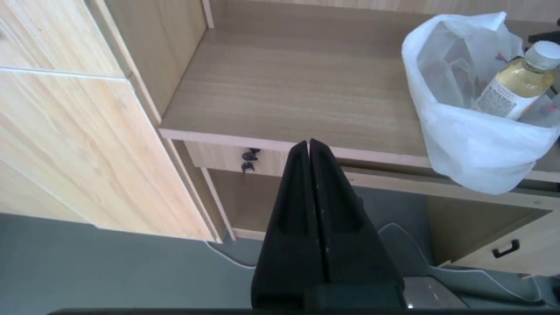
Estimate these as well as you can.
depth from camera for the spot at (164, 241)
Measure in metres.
1.157 m.
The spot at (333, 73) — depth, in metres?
0.627 m.
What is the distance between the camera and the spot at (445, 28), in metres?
0.571 m.
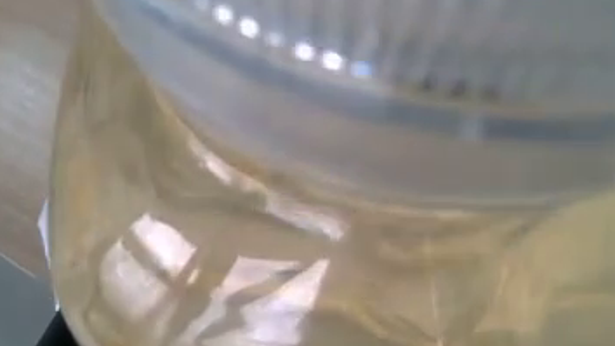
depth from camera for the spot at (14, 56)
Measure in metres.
0.484 m.
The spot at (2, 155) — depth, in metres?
0.442 m.
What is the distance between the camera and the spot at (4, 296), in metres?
1.138 m.
